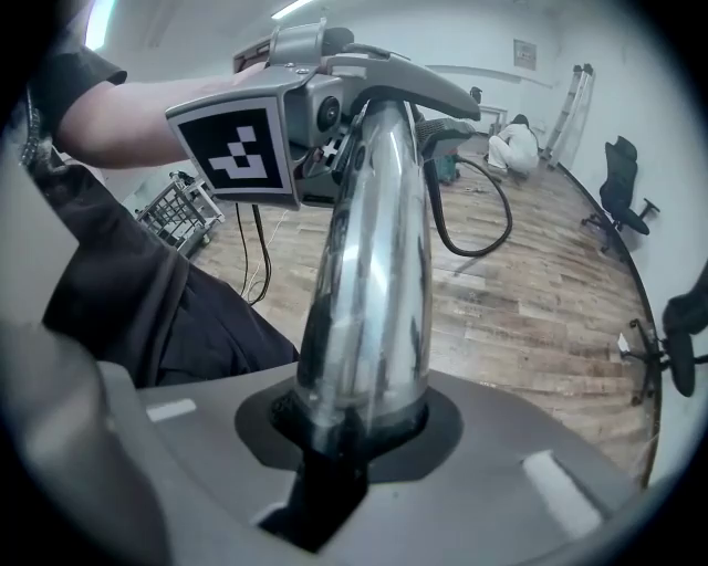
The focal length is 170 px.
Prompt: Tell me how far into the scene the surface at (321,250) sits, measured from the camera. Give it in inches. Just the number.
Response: 51.7

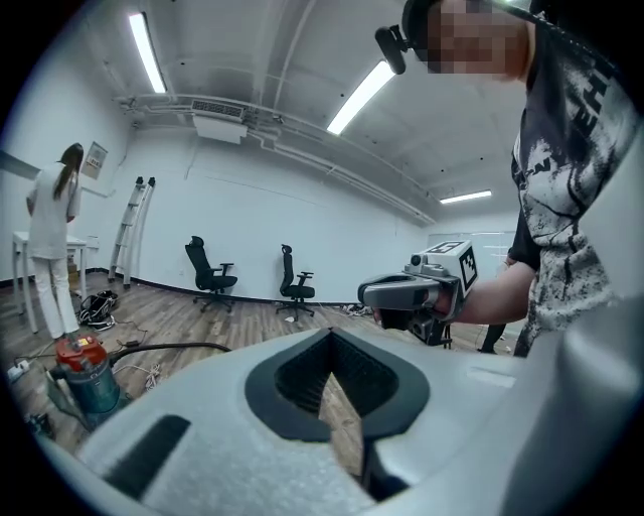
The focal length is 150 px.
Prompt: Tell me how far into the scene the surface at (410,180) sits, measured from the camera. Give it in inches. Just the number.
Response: 142.5

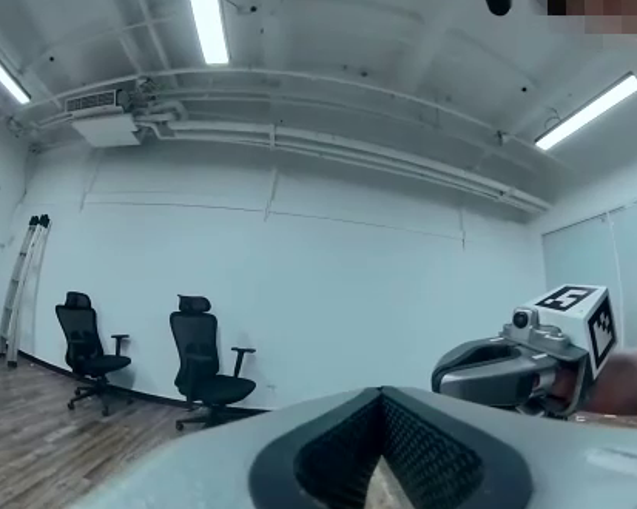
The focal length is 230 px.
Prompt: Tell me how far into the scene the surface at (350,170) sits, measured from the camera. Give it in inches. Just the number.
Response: 110.6

